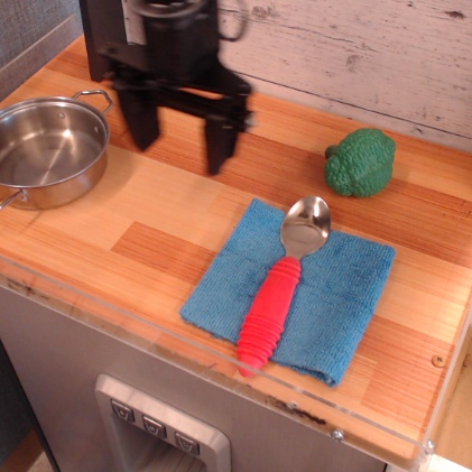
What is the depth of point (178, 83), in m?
0.40
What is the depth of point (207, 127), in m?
0.41
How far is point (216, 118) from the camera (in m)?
0.40
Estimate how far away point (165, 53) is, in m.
0.39
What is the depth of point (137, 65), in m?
0.41
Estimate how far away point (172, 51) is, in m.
0.39
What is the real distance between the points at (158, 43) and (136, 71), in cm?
4.4
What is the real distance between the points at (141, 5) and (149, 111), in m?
0.09
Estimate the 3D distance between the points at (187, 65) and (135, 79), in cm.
5.1
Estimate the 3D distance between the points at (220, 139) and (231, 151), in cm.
3.7
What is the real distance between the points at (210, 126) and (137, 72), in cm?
6.4
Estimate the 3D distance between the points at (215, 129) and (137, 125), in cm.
6.4
